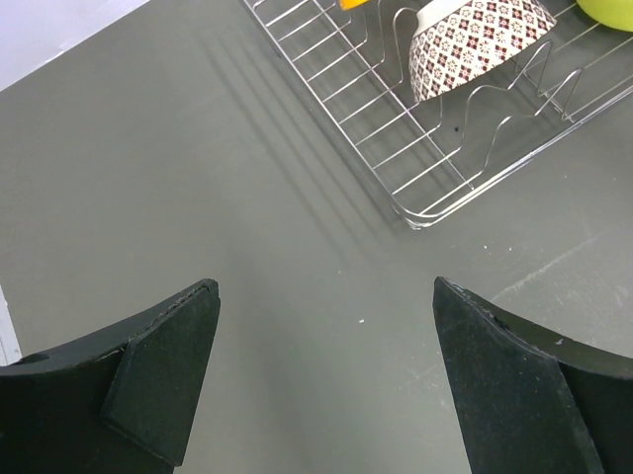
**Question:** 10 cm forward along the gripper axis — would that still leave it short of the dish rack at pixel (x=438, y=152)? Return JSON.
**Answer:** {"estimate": true}

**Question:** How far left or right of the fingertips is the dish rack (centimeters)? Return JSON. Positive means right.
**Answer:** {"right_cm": 11.1}

